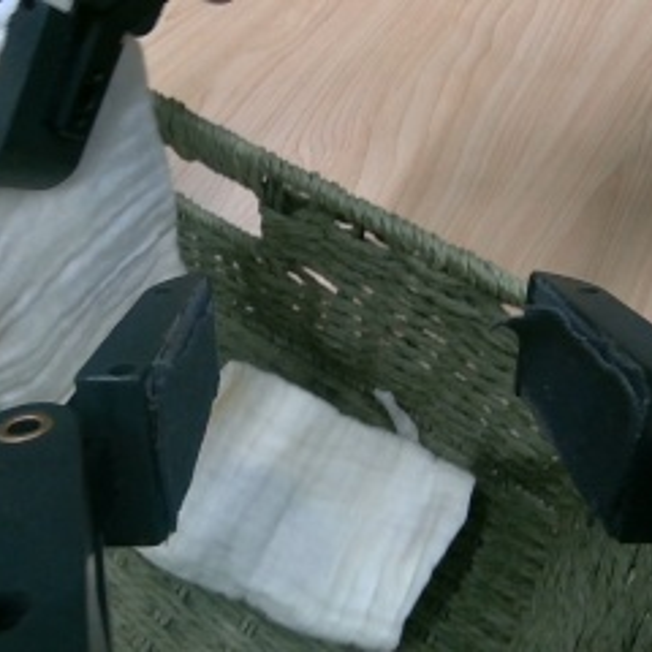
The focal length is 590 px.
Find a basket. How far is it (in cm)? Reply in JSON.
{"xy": [362, 308], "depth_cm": 19.6}
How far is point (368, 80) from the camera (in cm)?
36.6
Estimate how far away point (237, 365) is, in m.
0.24
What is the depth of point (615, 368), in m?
0.08
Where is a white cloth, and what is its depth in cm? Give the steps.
Location: (327, 509)
Edges: (267, 613), (354, 423)
Size in pixels = √((354 - 267)² + (613 - 423)²) = 209 px
Real size ≈ 7.4 cm
Depth = focal length × real size / size in pixels = 590 × 7.4 / 209 = 20.9 cm
